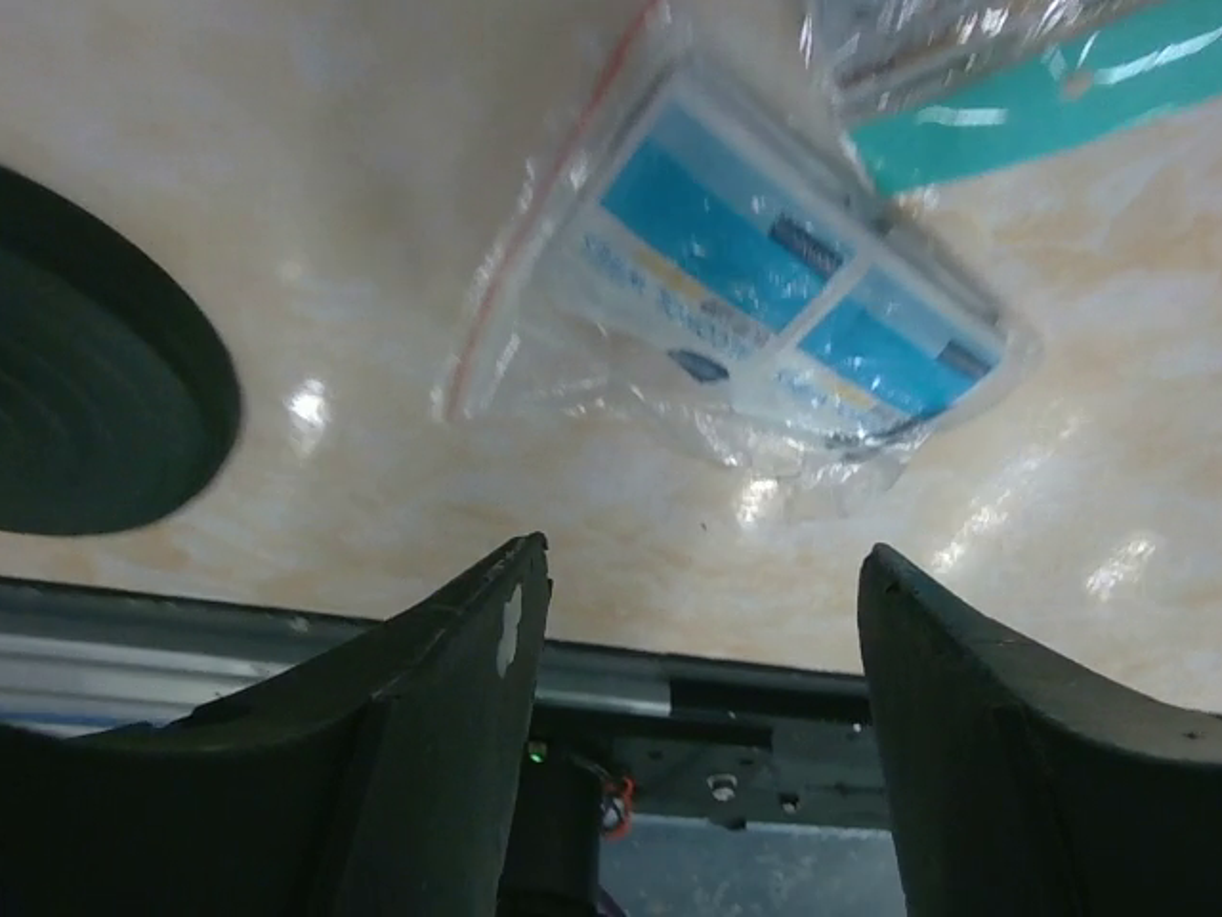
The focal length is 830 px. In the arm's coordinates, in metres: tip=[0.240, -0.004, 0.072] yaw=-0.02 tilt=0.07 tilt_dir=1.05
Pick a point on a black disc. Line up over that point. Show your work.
Black disc: pixel (31, 319)
Where the gripper would land: (687, 378)
Gap right in the picture ≈ -0.132 m
Gap up in the picture ≈ 0.021 m
Picture right, in the arm's axes = (cos(yaw), sin(yaw)) = (cos(-0.02), sin(-0.02)) = (1.000, -0.020)
Picture up, in the arm's axes = (-sin(yaw), cos(yaw)) = (0.020, 1.000)
Move = gap right · picture right + gap up · picture up = -0.132 · (1.000, -0.020) + 0.021 · (0.020, 1.000) = (-0.132, 0.024) m
New position = tip + move = (0.240, -0.004) + (-0.132, 0.024) = (0.108, 0.020) m
Length of the move = √((-0.132)² + 0.024²) = 0.134 m
Lined up to begin with (within 0.02 m)? 0.134 ≥ 0.02, so no
